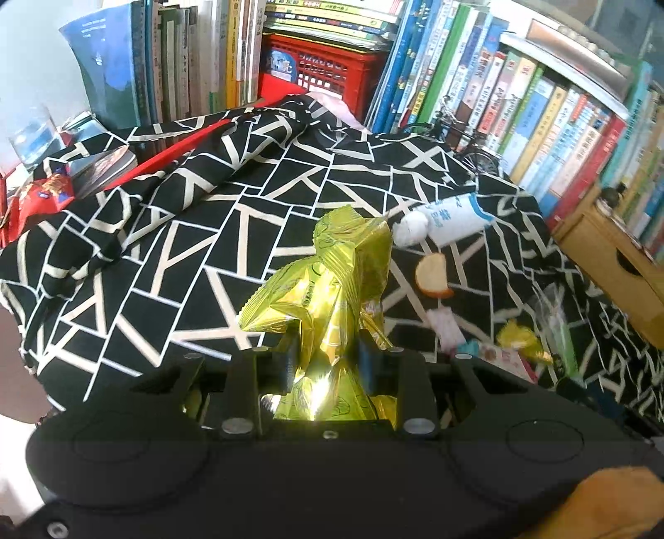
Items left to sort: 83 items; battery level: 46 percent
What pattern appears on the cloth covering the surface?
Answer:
The cloth has pale intersecting lines forming irregular geometric shapes on a black background.
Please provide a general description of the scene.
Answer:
A black gripper is positioned at a shiny yellow wrapper above a surface covered with a dark patterned cloth. A white bottle and several small scraps and wrappers lie to the right. Rows of books and a red basket stand along the back.
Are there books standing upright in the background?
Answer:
Yes, there are.
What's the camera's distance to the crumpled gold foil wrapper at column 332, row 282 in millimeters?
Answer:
Looks like 154 mm.
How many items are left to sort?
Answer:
83 items
